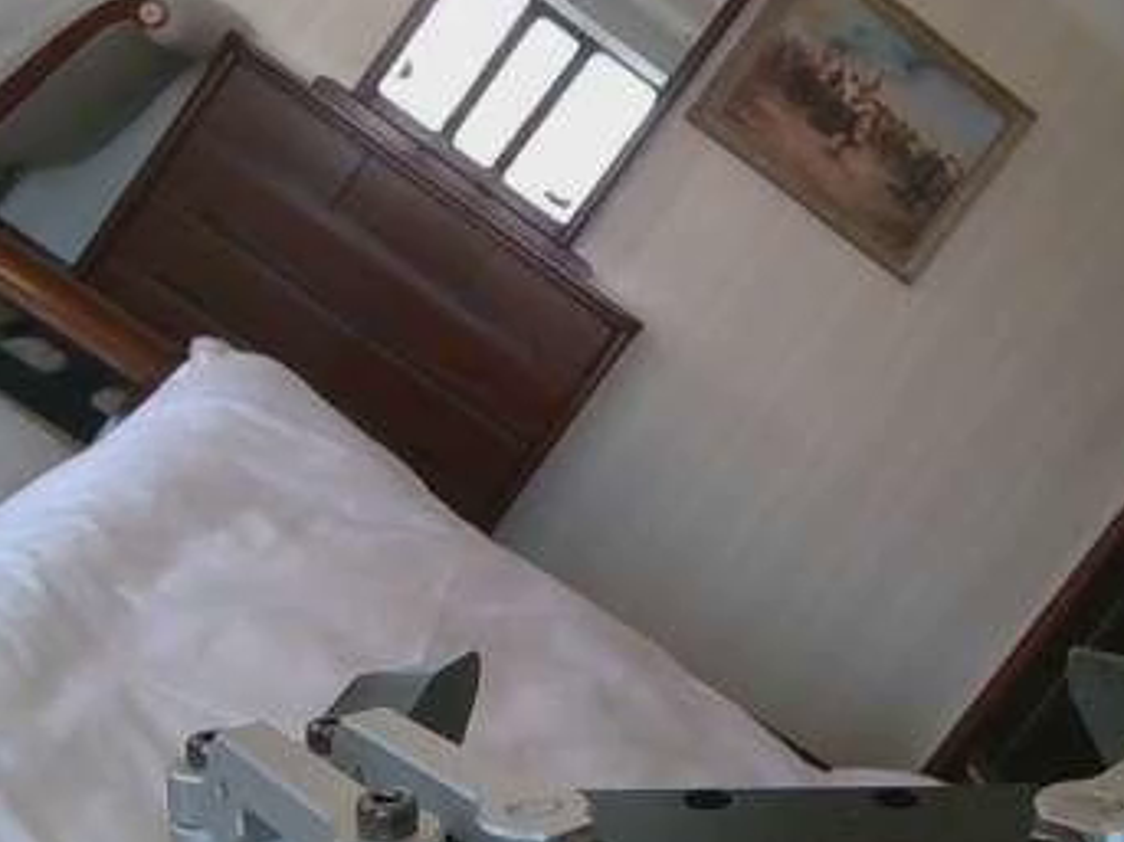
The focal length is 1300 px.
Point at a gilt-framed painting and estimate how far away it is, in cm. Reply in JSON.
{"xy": [843, 99], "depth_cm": 352.3}
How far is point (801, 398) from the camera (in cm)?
365.4
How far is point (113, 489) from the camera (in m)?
1.085
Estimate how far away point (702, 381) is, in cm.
360.8
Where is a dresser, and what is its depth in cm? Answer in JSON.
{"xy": [290, 224], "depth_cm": 293.7}
